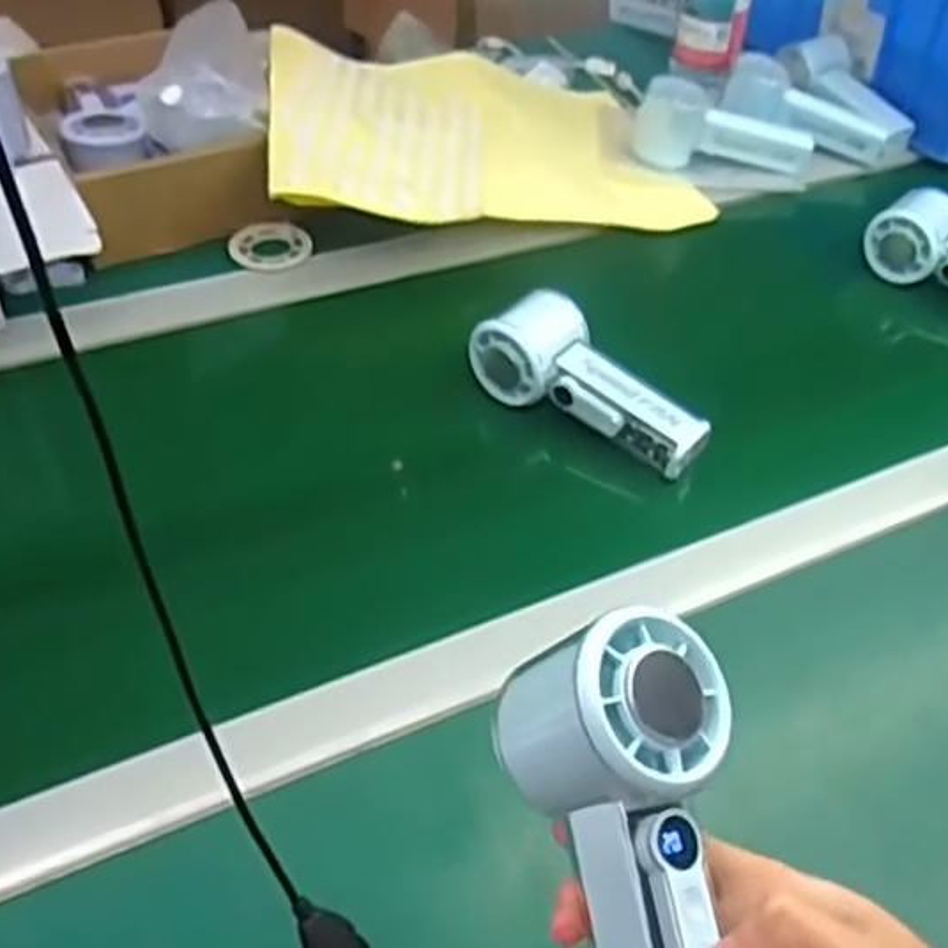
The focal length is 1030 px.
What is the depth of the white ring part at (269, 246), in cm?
74.8
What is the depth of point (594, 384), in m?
0.61
